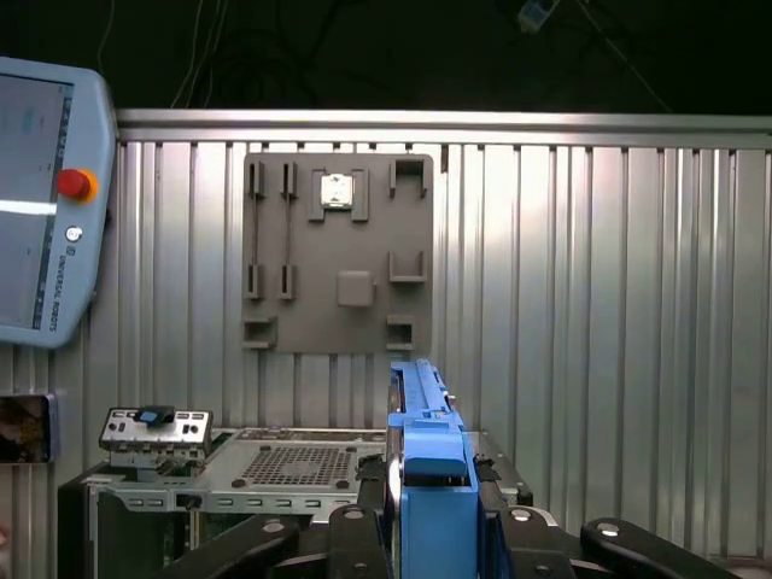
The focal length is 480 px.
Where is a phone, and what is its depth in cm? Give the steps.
Pixel: (28, 415)
Opposite edges: (29, 395), (29, 462)
Span in the image = 462 − 395 = 67 px
Real span ≈ 7.5 cm
Distance = focal length × real span ÷ span in the image = 480 × 7.5 ÷ 67 = 53.7 cm
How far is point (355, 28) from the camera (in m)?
1.355
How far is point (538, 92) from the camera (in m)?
1.358
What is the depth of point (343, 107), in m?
1.363
